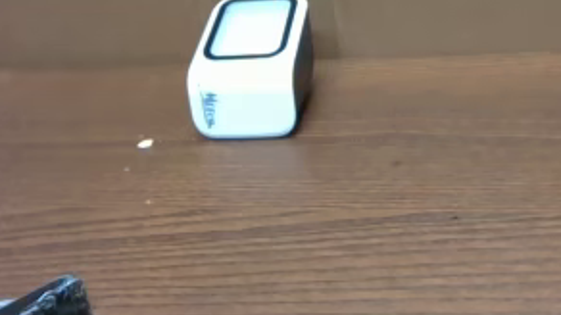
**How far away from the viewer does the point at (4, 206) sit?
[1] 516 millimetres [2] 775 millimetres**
1

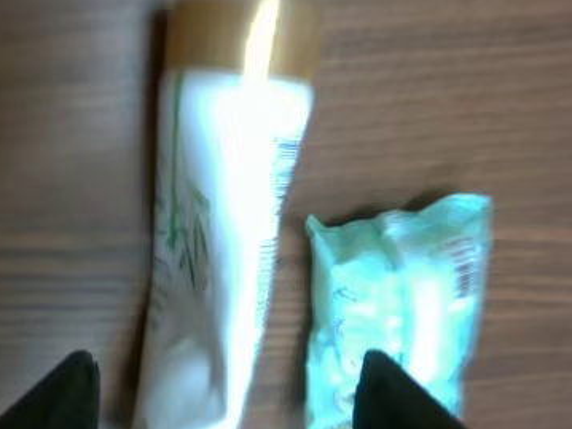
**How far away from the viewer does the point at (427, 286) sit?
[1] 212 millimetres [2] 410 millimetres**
1

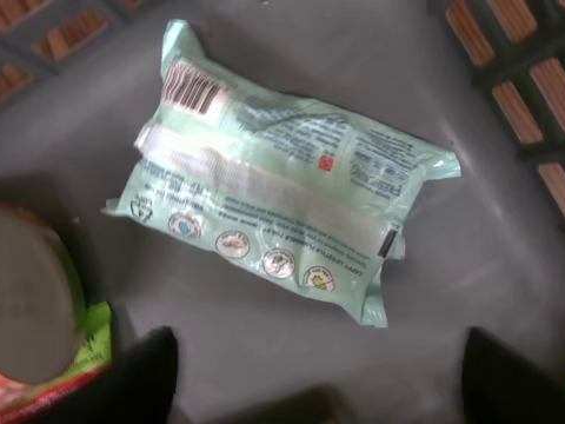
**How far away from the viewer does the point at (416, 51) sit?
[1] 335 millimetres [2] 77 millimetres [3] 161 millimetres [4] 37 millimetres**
3

